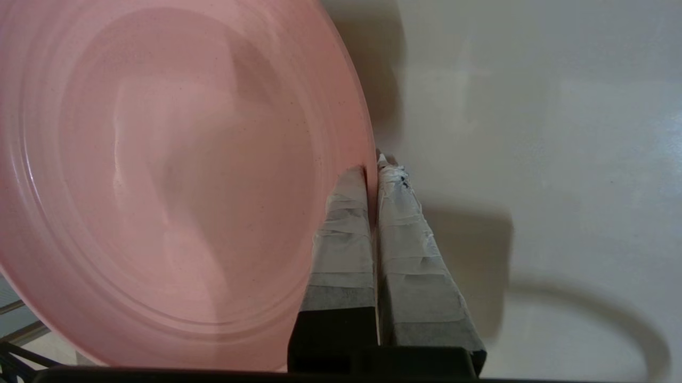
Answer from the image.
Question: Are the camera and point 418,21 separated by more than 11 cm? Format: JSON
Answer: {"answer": true}

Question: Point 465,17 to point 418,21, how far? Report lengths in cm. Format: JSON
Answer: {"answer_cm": 1.8}

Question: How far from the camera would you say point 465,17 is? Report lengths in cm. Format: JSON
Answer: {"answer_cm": 13.0}

